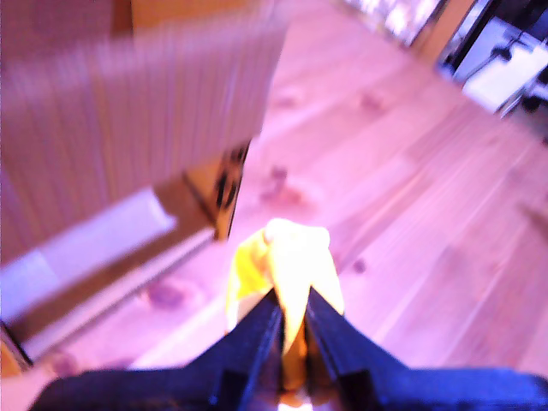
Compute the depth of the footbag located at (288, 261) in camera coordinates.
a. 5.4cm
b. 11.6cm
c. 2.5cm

b. 11.6cm

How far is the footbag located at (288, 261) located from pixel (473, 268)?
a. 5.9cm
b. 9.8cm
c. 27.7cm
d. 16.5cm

c. 27.7cm

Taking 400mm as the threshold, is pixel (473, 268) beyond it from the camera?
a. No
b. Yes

a. No

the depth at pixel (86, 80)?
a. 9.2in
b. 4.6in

b. 4.6in

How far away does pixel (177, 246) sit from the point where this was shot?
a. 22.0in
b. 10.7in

b. 10.7in

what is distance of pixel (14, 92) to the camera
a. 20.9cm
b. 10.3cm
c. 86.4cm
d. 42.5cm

b. 10.3cm

